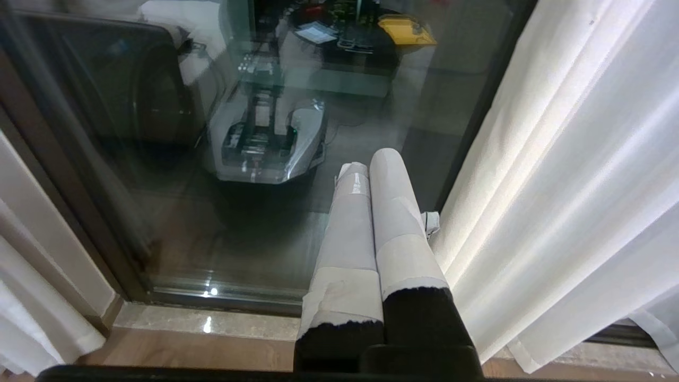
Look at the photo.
[request] Does the gap between the lens and the spot at (x=111, y=337) exceed 170 centimetres? Answer yes or no.
[reply] no
[request] How far does the spot at (x=602, y=34) sit from the spot at (x=221, y=318)? Roughly is fine.
[reply] Approximately 113 centimetres.
[request] How far is the spot at (x=554, y=113) from me, looking through this camera? Roughly is fine.
[reply] The camera is 44 centimetres from the spot at (x=554, y=113).
[request] What's the additional depth of the spot at (x=626, y=214) compared with the spot at (x=602, y=34)? Roughly is fine.
[reply] The gap is 14 centimetres.
[request] Which has the larger distance to the camera, the spot at (x=221, y=318) or the spot at (x=213, y=90)?
[reply] The spot at (x=221, y=318) is further.
[request] What is the distance between the camera and the spot at (x=141, y=319)? Roughly is fine.
[reply] Roughly 106 centimetres from the viewpoint.
